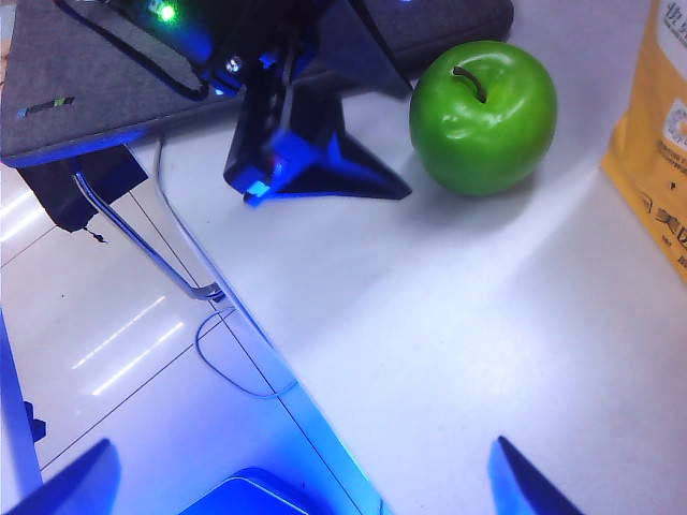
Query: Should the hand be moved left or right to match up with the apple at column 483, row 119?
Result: right
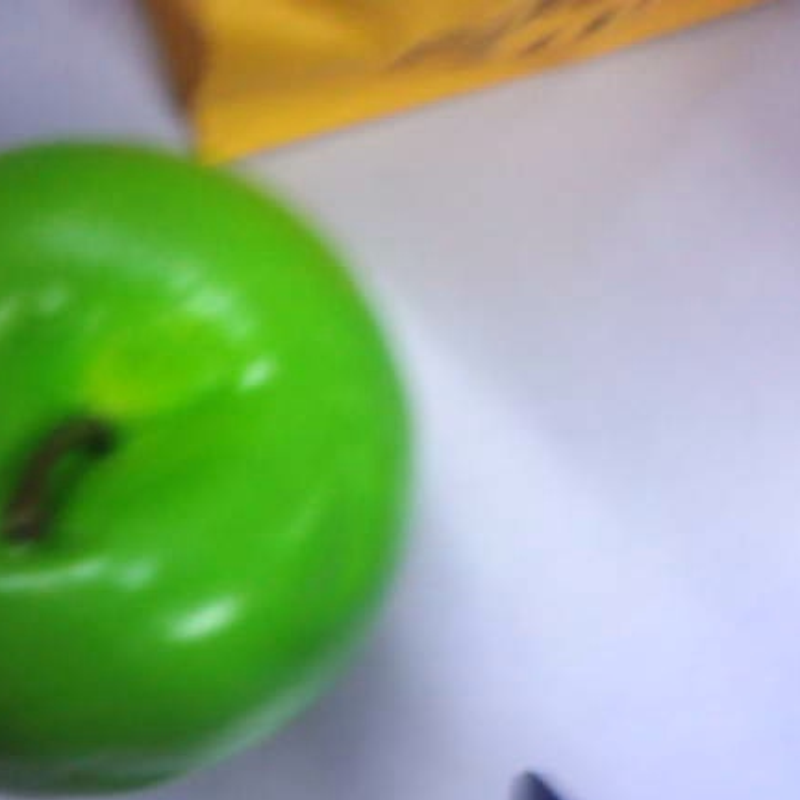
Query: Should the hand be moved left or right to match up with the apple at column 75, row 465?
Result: left
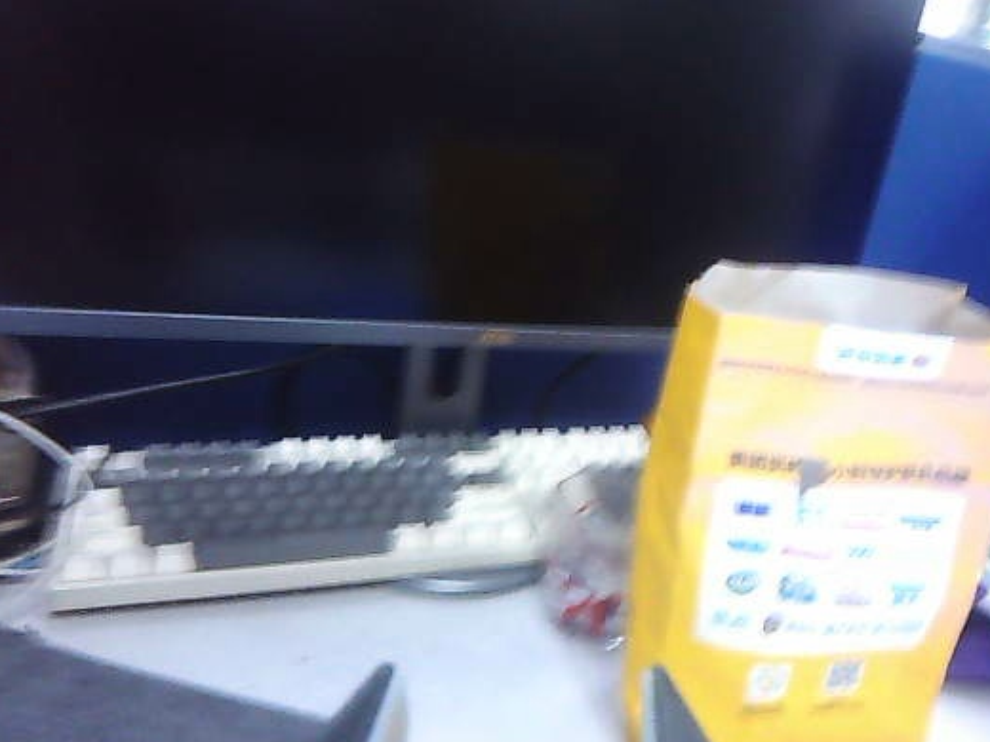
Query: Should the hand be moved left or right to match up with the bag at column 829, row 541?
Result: right
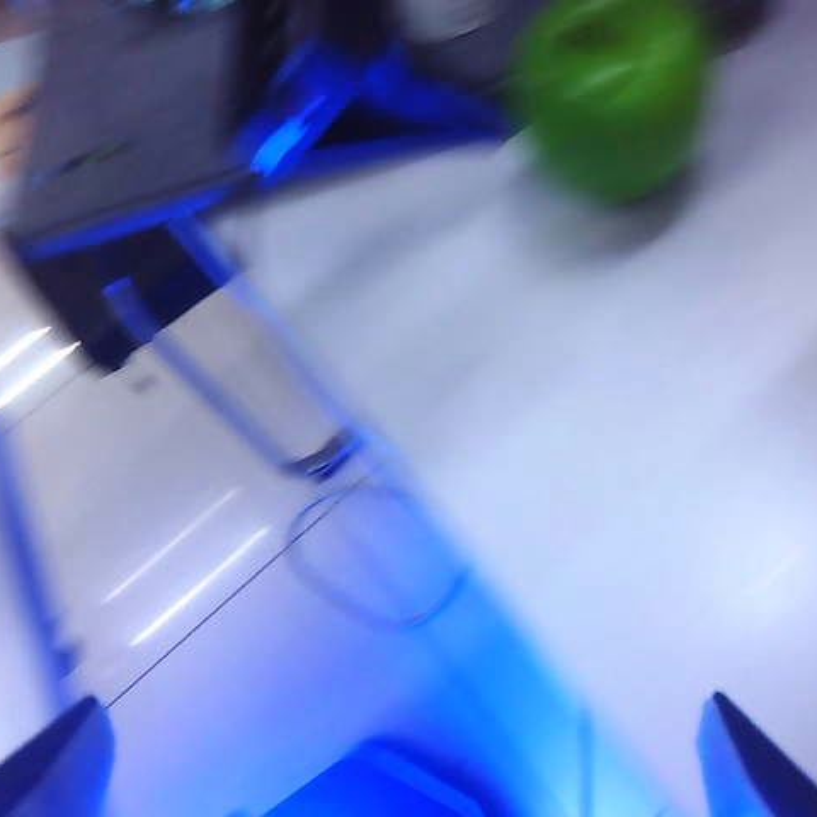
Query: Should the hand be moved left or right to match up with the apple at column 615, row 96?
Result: right
